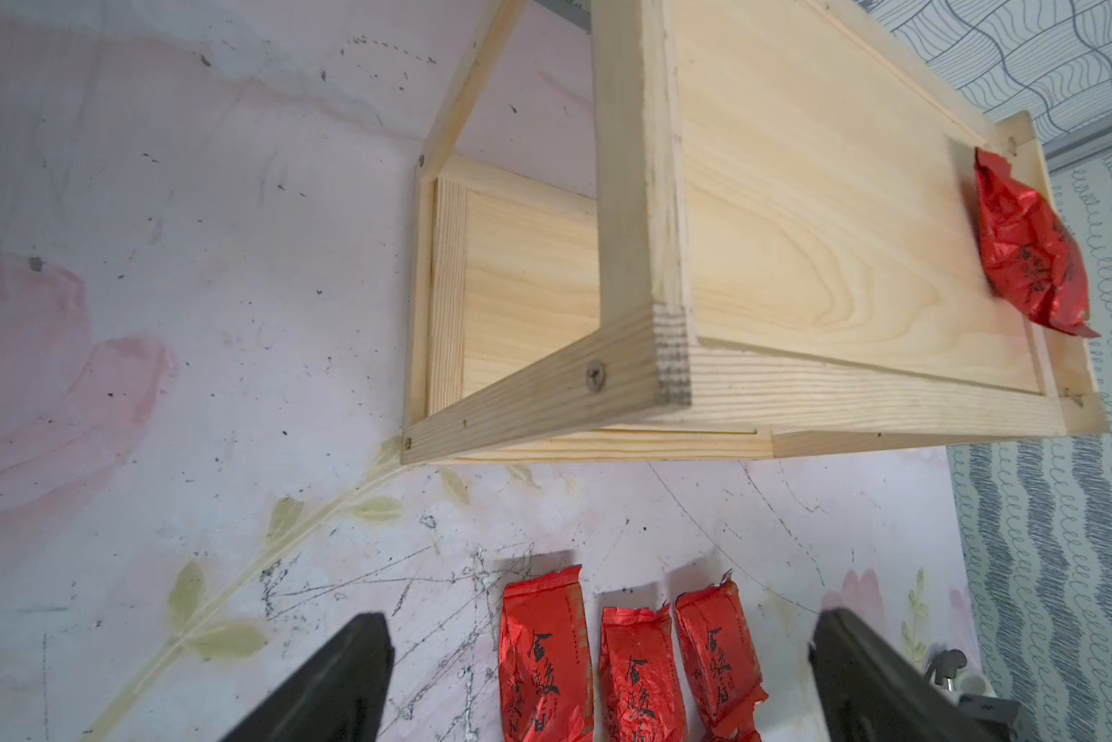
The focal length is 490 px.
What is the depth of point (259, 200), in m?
0.264
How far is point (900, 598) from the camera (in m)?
0.524
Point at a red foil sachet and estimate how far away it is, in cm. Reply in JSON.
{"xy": [1031, 257], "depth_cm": 23.5}
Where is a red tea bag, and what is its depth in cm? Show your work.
Location: (546, 656)
Endpoints: (499, 684), (591, 678)
Apparent span = √((591 - 499)² + (684 - 678)²) = 92 px
Actual span ≈ 5.4 cm
Depth = focal length × actual span / apparent span = 490 × 5.4 / 92 = 28.8 cm
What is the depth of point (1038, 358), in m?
0.261
